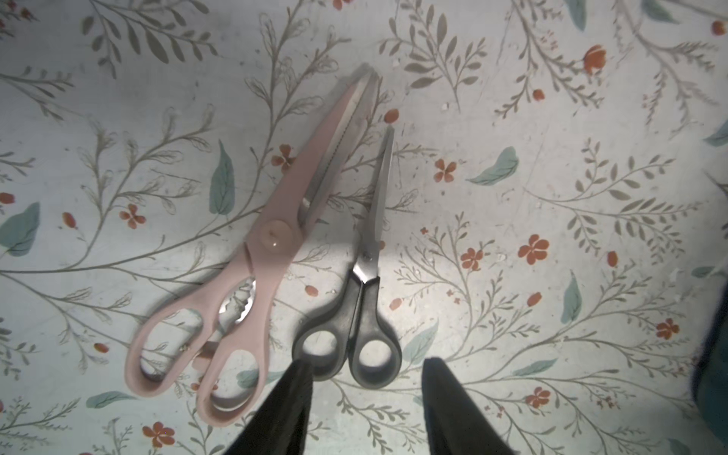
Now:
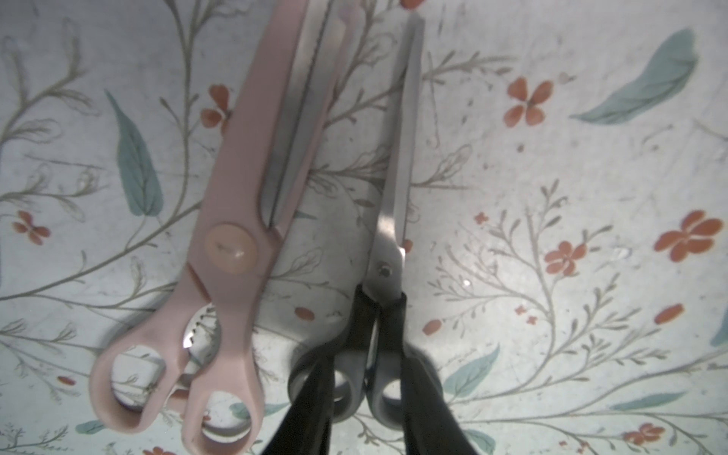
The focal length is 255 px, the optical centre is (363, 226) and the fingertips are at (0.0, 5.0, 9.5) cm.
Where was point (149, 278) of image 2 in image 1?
[206, 258]
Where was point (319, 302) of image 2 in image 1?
[323, 282]
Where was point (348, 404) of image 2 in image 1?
[333, 366]
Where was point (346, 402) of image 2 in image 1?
[331, 366]
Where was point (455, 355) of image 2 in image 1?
[411, 327]
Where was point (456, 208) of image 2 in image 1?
[410, 223]
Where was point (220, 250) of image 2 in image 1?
[271, 236]
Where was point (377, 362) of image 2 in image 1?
[358, 329]
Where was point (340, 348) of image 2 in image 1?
[332, 315]
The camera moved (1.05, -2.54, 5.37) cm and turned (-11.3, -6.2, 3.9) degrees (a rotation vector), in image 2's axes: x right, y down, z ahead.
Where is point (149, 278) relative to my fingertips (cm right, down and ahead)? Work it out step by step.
Same point in image 1: (206, 258)
Lens distortion: small
Without the rotation = (206, 258) rotated by (11.3, 6.2, -3.9) degrees = (244, 216)
Parallax in x = 244 − 149 = 95 px
Pixels from centre = 244 − 363 = -119 px
Depth = (focal length × move right − pixels from centre × move ahead) / parallax = (255 × 1.05 − (-119) × 5.37) / 95 = (267.75 − (-639.03)) / 95 = 906.78 / 95 = 9.5 cm
Right of the camera ≈ -8.1 cm
Down from the camera ≈ 1.8 cm
From the fingertips = (right, down, depth) − fingertips = (-8.1, 1.8, 9.5) − (0.0, 5.0, 9.5) = (-8.1, -3.2, 0.0) cm
Between the fingers? no
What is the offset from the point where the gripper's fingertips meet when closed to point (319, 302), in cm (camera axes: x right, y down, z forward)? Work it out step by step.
Same point in image 1: (323, 282)
Lens distortion: small
Without the rotation = (323, 282) rotated by (11.3, 6.2, -3.9) degrees = (354, 232)
Parallax in y = 232 − 302 = -70 px
Pixels from centre = 232 − 226 = 6 px
Depth = (focal length × move down − pixels from centre × move ahead) / parallax = (255 × (-2.54) − 6 × 5.37) / (-70) = (-647.7 − 32.22) / (-70) = -679.92 / (-70) = 9.7 cm
Right of the camera ≈ -1.7 cm
Down from the camera ≈ 2.7 cm
From the fingertips = (right, down, depth) − fingertips = (-1.7, 2.7, 9.7) − (0.0, 5.0, 9.5) = (-1.7, -2.3, 0.2) cm
Between the fingers? no
